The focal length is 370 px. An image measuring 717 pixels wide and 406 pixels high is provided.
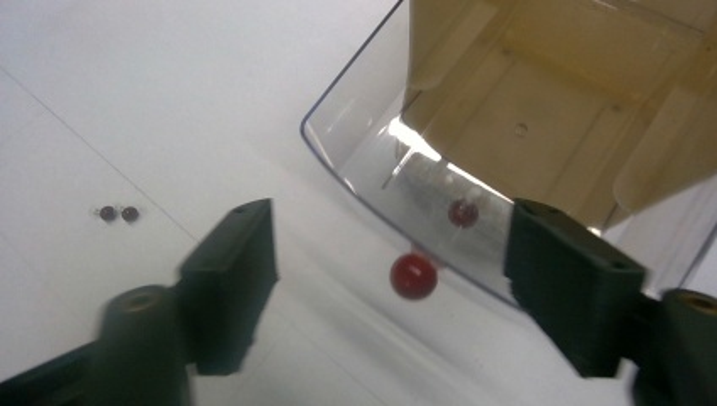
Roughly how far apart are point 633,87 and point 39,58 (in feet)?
1.714

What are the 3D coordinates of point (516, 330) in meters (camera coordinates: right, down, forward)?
(0.105, 0.084, 0.241)

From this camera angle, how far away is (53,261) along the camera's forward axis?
0.275 meters

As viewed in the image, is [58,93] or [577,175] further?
[58,93]

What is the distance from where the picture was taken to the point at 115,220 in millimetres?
285

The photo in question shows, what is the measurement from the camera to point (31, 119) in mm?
326

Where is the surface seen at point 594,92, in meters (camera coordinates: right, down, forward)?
(0.184, -0.086, 0.284)

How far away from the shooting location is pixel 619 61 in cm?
26.7

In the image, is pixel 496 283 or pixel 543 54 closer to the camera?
pixel 496 283

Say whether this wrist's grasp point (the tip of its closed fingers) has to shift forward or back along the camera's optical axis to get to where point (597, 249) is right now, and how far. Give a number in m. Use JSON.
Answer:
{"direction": "back", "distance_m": 0.040}

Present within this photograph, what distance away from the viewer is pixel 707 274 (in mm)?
250

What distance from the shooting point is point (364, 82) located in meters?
0.323

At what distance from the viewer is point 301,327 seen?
249 millimetres

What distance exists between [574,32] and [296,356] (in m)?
0.305

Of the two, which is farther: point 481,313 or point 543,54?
point 543,54

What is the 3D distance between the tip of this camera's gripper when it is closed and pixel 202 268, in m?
0.059

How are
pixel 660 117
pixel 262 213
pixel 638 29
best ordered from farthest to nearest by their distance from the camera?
1. pixel 638 29
2. pixel 660 117
3. pixel 262 213

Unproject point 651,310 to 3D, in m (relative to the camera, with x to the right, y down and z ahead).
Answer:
(0.053, 0.019, 0.065)

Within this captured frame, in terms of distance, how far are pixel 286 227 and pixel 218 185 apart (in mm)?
68

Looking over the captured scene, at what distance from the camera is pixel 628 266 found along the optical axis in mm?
66

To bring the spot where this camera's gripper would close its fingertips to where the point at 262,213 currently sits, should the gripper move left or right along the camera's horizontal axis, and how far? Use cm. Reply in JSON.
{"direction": "left", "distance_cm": 3.2}

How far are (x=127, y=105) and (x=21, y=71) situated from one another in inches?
4.79

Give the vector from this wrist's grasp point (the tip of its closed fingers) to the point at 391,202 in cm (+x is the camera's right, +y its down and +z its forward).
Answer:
(1.7, -0.7, 16.7)

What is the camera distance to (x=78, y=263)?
27.4 centimetres

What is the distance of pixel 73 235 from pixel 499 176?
326 millimetres

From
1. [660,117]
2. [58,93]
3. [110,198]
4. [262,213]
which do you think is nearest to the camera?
[262,213]

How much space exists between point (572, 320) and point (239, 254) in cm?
6.8
